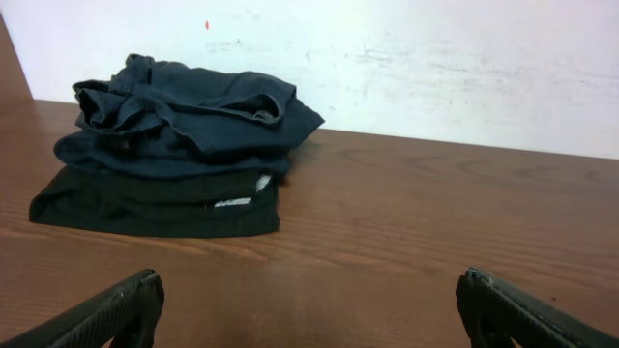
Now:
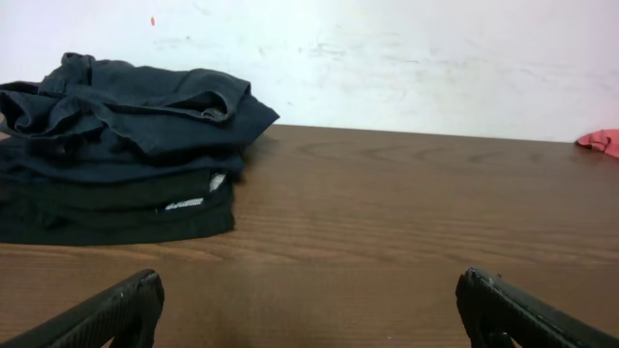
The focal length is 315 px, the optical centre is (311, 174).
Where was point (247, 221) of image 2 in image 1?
[291, 223]
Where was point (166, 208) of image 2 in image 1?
[215, 205]
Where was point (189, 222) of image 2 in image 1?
[236, 220]
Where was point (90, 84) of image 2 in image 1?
[150, 84]
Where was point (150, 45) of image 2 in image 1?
[203, 48]
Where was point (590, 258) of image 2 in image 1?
out of view
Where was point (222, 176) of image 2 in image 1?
[268, 177]
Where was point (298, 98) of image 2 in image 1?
[341, 103]
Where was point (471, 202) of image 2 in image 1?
[520, 218]
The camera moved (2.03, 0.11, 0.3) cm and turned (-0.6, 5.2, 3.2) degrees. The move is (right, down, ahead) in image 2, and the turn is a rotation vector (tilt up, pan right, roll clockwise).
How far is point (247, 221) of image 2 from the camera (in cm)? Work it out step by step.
Same point in image 1: (291, 223)
Lens distortion: small
Corrected for the turn = (291, 223) rotated by (0.6, -5.2, -3.2) degrees = (265, 222)
Shift in x = 265 − 247 = 18 px
Pixels from centre = 265 − 311 = -46 px
Depth = (focal length × move right − pixels from centre × move ahead) / shift = (315 × 2.03 − (-46) × 0.3) / 18 = (639.45 − (-13.8)) / 18 = 653.25 / 18 = 36.3 cm
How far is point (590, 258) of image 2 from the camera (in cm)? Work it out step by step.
Same point in image 1: out of view, so can't triangulate
Depth by eye ≈ 36.9 cm
